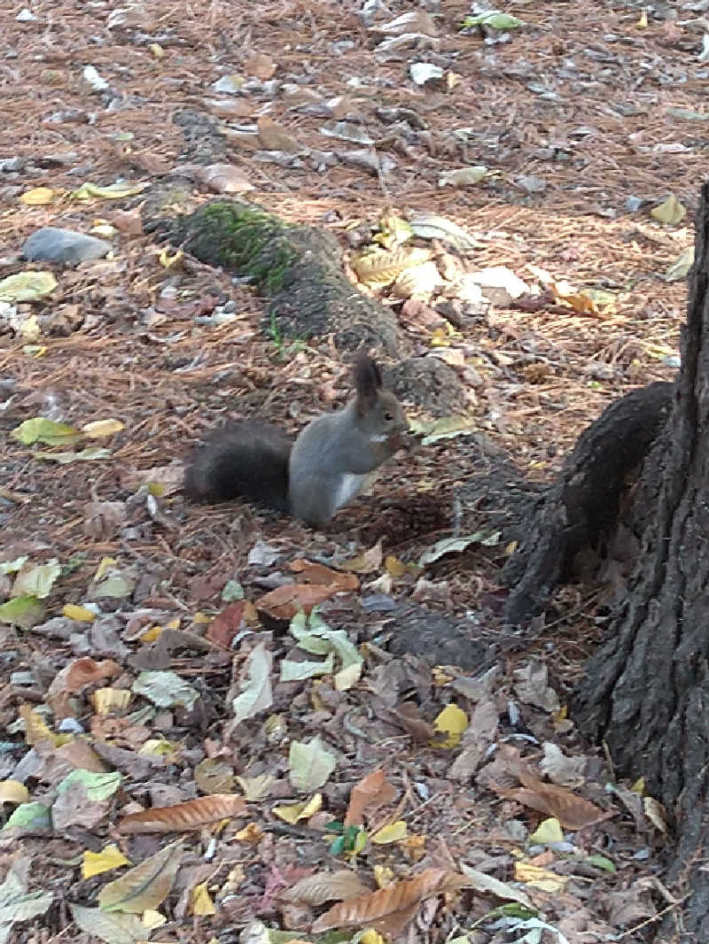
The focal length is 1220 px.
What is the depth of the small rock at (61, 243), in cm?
380.3
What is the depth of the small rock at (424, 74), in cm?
499.2
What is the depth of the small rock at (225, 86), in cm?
490.6
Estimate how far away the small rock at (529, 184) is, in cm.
427.7
